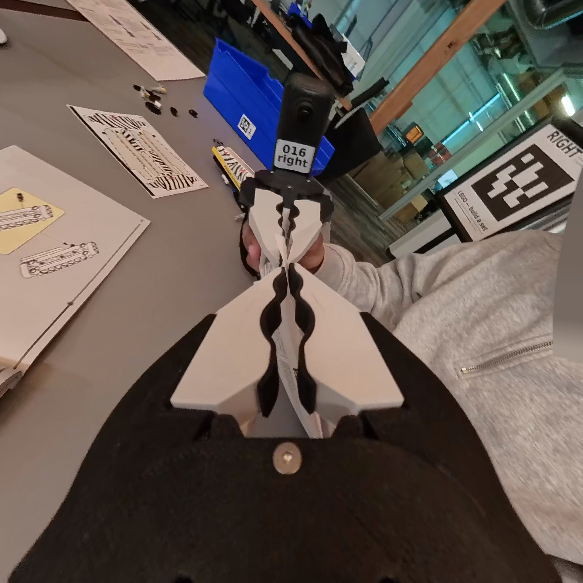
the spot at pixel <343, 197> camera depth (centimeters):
346.6
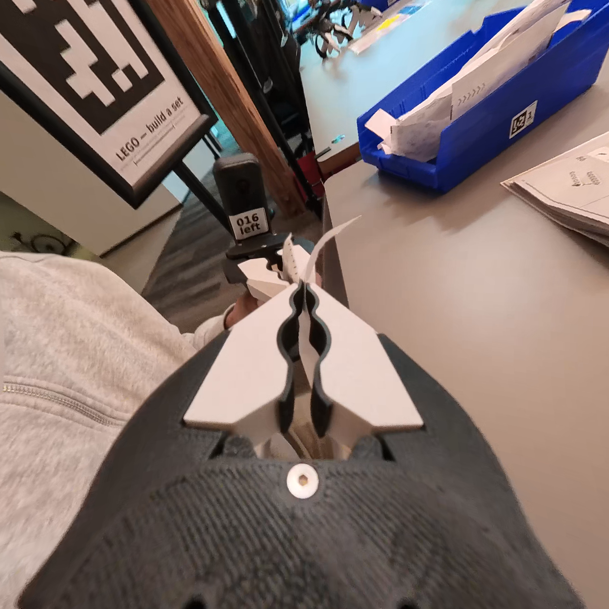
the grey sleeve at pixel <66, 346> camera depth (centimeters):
24.0
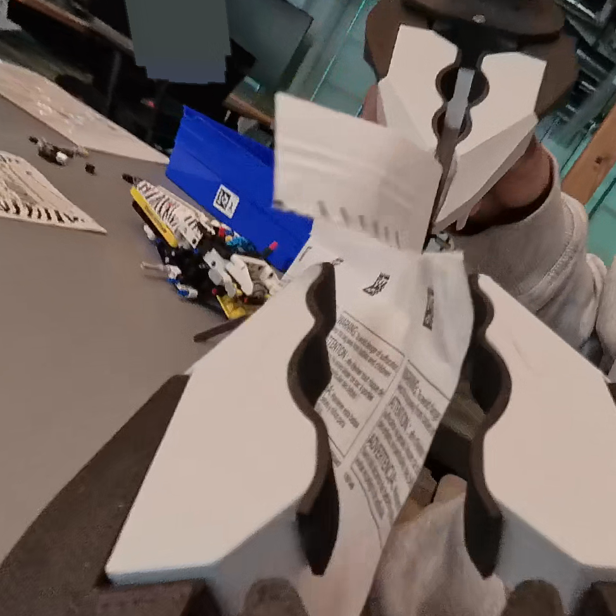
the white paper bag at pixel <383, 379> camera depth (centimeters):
13.4
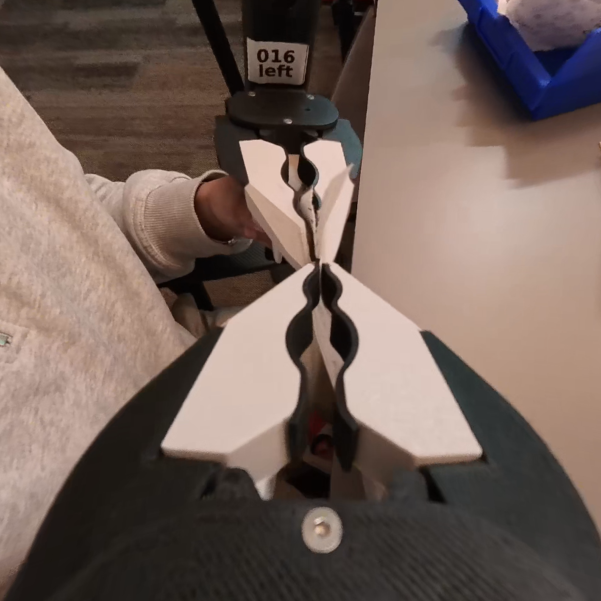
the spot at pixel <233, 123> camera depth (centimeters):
21.6
